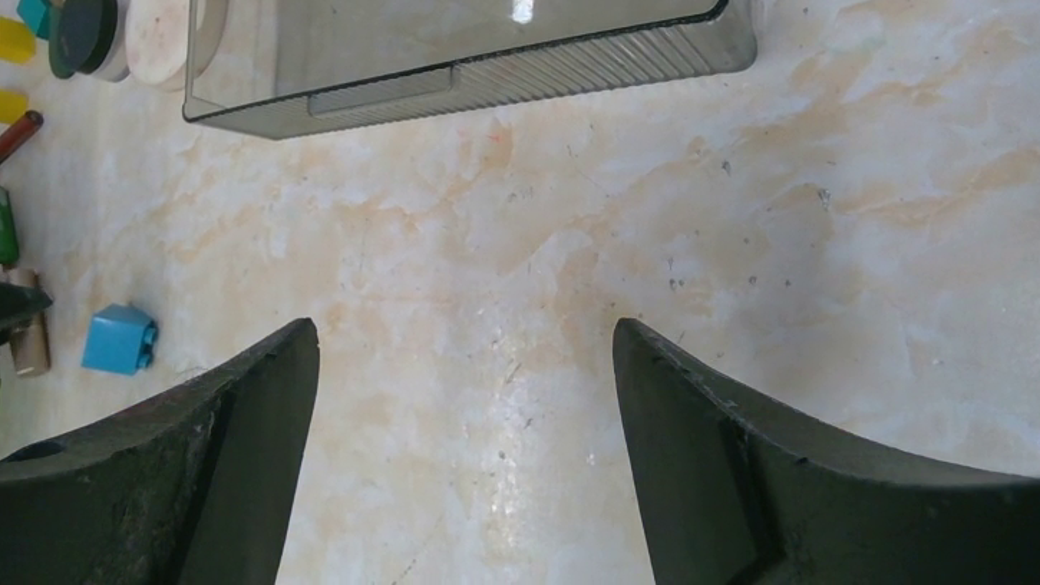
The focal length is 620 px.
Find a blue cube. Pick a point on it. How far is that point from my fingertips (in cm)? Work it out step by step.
Where the fingertips would meet: at (465, 330), depth ≈ 14.9 cm
Blue cube: at (121, 340), depth ≈ 35.7 cm
Ahead = object depth − fingertip depth = 35.7 − 14.9 = 20.8 cm
Right of the fingertips ≈ -20.5 cm
Down from the fingertips ≈ 3.5 cm
Straight-line distance = √(ahead² + right² + down²) = √(20.8² + (-20.5)² + 3.5²) = 29.4 cm
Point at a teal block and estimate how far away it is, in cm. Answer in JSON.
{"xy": [36, 3], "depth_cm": 47.5}
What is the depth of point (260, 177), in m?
0.329
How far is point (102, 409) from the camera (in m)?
0.399
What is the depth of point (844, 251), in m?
0.180
